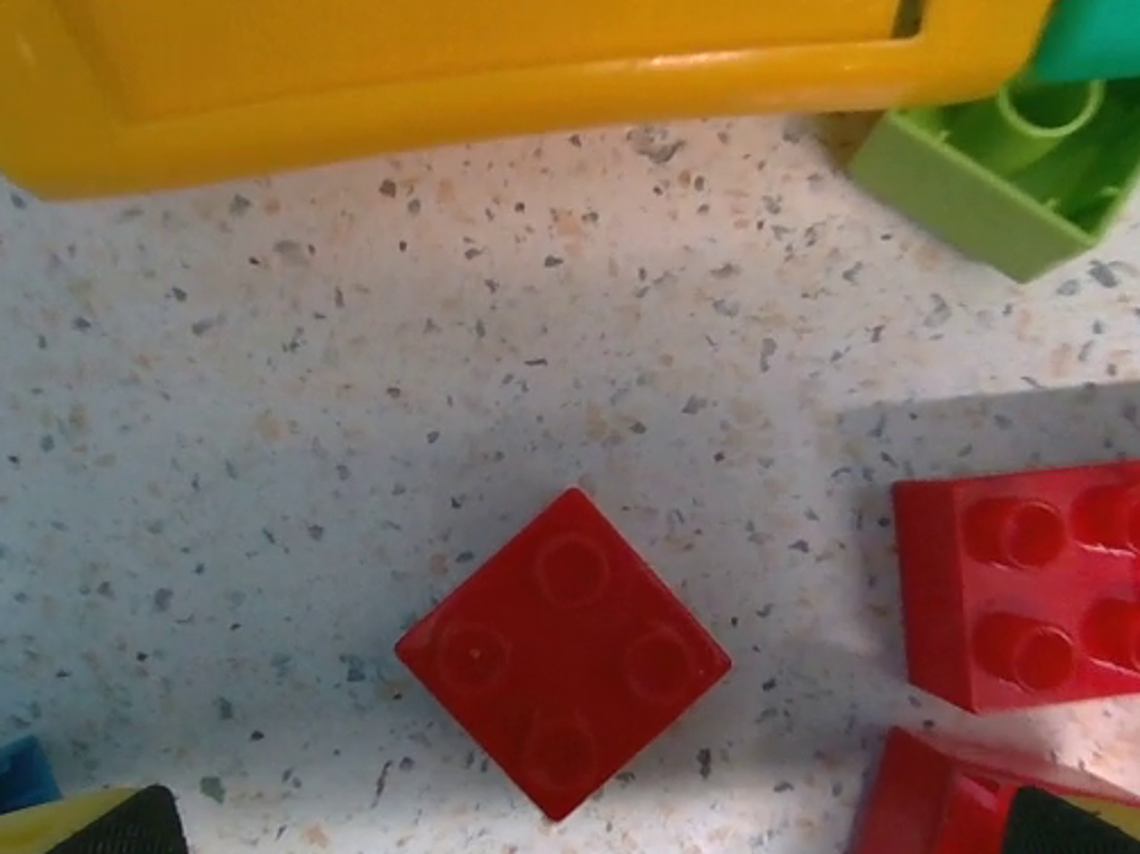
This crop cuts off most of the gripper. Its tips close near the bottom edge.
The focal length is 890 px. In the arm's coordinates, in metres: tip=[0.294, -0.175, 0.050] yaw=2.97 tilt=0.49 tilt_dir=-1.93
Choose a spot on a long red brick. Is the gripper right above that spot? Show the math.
Long red brick: at (1116, 571)
Going straight down, the gripper lands at: (582, 794)
Offset right in the image ≈ 0.072 m
Offset up in the image ≈ 0.028 m
Image right, in the arm's axes = (cos(yaw), sin(yaw)) = (cos(2.97), sin(2.97)) = (-0.985, 0.171)
Image up, in the arm's axes = (-sin(yaw), cos(yaw)) = (-0.171, -0.985)
Move = offset right × image right + offset up × image up = 0.072 × (-0.985, 0.171) + 0.028 × (-0.171, -0.985) = (-0.076, -0.015) m
New position = tip + move = (0.294, -0.175) + (-0.076, -0.015) = (0.218, -0.190) m
Length of the move = √((-0.076)² + (-0.015)²) = 0.077 m
Lined up (within 0.02 m)? 0.077 ≥ 0.02, so no
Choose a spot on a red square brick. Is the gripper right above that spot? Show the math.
Red square brick: at (564, 655)
Going straight down, the gripper lands at: (582, 794)
Offset right in the image ≈ -0.002 m
Offset up in the image ≈ 0.017 m
Image right, in the arm's axes = (cos(yaw), sin(yaw)) = (cos(2.97), sin(2.97)) = (-0.985, 0.171)
Image up, in the arm's axes = (-sin(yaw), cos(yaw)) = (-0.171, -0.985)
Move = offset right × image right + offset up × image up = -0.002 × (-0.985, 0.171) + 0.017 × (-0.171, -0.985) = (-0.001, -0.017) m
New position = tip + move = (0.294, -0.175) + (-0.001, -0.017) = (0.293, -0.192) m
Length of the move = √((-0.001)² + (-0.017)²) = 0.017 m
Lined up (within 0.02 m)? 0.017 < 0.02, so yes
